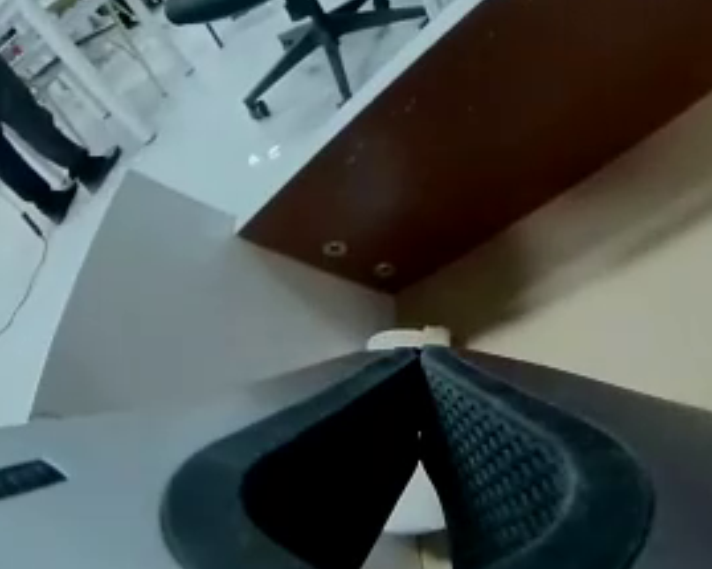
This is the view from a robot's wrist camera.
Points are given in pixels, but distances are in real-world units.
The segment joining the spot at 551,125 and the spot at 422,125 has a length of 1.9 in.
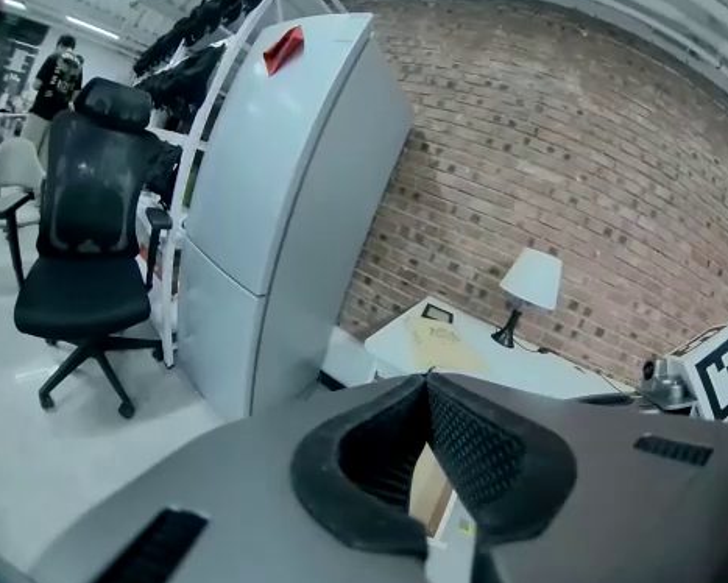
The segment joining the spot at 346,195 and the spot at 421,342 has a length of 22.7 in.
